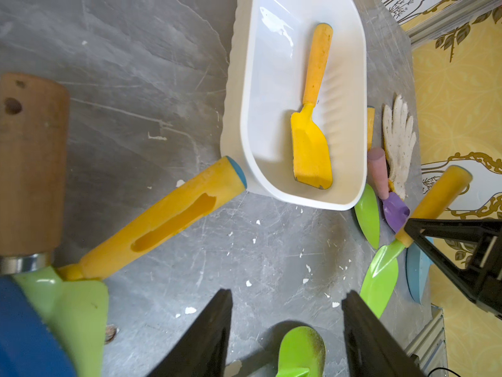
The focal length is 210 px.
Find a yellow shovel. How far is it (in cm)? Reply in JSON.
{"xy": [310, 143], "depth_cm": 25.8}
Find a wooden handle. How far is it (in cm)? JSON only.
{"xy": [322, 35], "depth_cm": 27.0}
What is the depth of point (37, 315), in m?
0.11
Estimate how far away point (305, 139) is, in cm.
25.3
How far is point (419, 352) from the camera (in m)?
0.45
